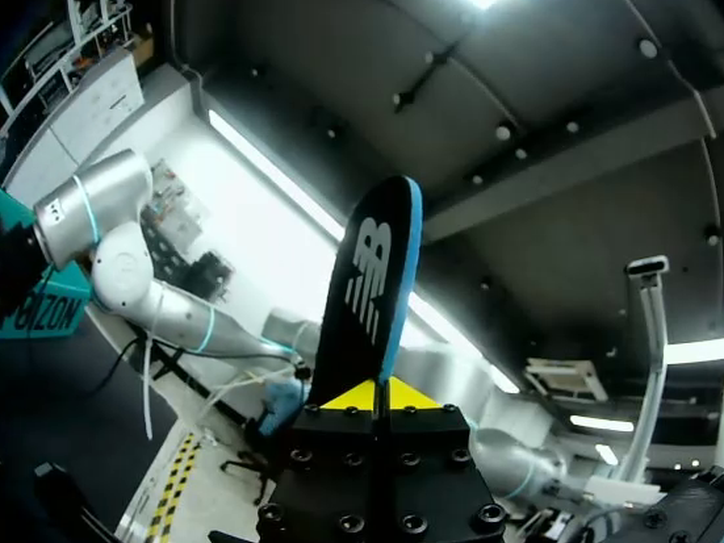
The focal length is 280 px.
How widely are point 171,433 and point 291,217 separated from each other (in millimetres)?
2656

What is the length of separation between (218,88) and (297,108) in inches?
47.22

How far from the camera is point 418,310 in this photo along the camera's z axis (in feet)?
11.143

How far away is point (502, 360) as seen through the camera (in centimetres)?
345.7

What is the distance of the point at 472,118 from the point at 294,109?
2.250 meters

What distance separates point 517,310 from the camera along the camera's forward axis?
3.443m

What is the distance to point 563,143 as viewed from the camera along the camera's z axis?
131.1 cm

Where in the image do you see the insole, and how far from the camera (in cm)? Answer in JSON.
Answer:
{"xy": [369, 288], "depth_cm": 14.3}

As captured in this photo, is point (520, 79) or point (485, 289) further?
point (485, 289)

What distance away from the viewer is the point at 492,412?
3824 mm

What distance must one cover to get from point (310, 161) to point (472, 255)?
7.538 ft

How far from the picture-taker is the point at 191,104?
287.2 cm

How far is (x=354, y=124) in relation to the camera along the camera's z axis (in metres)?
2.758

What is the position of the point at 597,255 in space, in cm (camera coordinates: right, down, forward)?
(228.1, -16.5, 199.0)

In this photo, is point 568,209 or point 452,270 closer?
point 568,209

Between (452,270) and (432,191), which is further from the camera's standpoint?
(452,270)

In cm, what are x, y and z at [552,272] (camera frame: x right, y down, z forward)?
(211.4, 0.9, 257.2)

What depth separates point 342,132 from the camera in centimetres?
295.5
